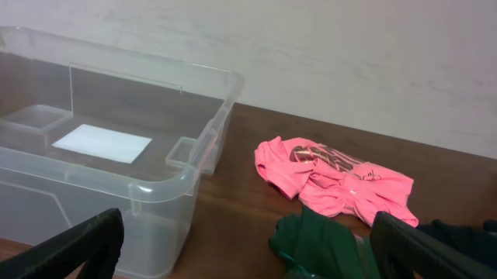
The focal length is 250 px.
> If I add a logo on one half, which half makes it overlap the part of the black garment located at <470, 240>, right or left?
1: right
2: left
1: right
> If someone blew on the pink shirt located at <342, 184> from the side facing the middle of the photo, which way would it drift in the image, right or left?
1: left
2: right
2: right
